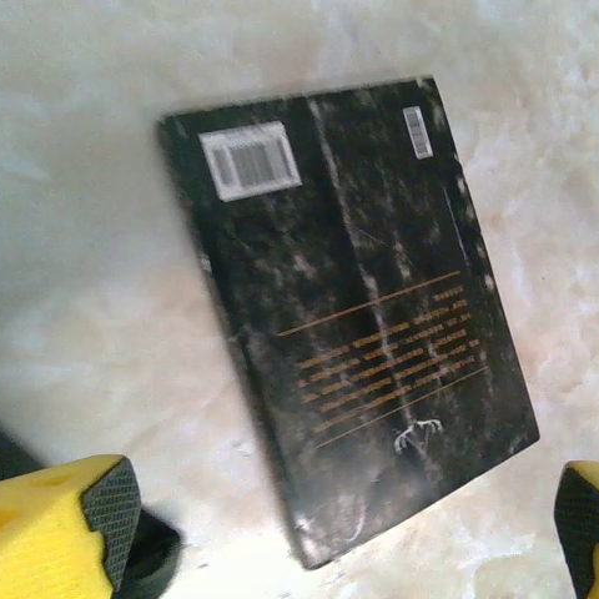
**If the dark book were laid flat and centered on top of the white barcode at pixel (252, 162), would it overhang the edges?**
yes

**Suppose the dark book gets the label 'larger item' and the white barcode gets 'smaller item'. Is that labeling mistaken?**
no

